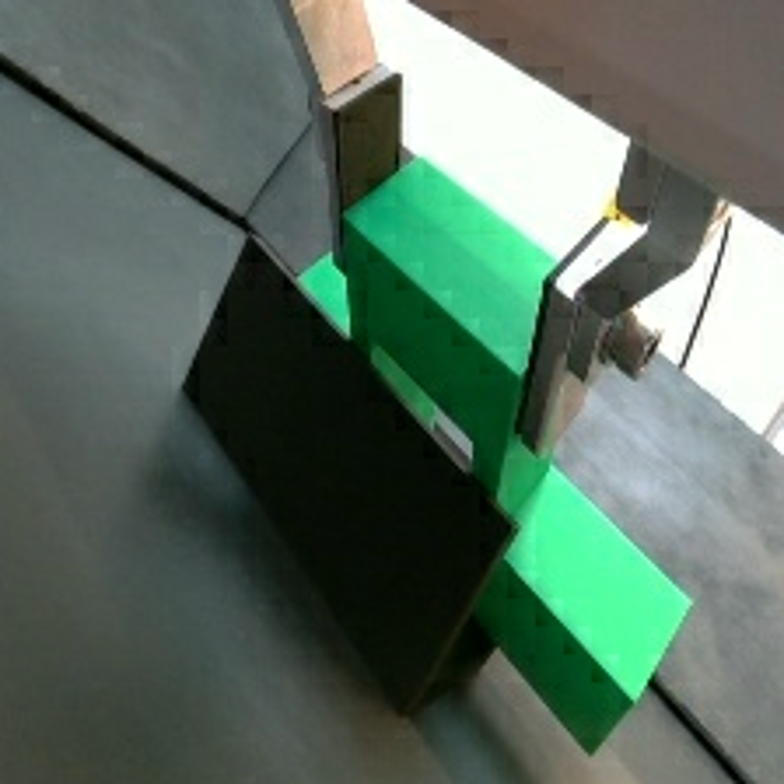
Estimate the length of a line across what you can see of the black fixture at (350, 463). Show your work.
Physical span ≈ 5.3 cm
Edge pixels: (271, 516), (415, 422)
Apparent span = sqrt((415 - 271)^2 + (516 - 422)^2) = 172 px
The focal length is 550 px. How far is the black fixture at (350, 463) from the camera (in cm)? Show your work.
Distance = focal length * physical span / apparent span = 550 * 5.3 / 172 = 16.9 cm
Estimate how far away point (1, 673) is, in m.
0.084
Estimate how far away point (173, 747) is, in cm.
9.4
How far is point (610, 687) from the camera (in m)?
0.151
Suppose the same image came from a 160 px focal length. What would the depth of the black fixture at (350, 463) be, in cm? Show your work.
Distance = focal length * physical span / apparent span = 160 * 5.3 / 172 = 4.9 cm
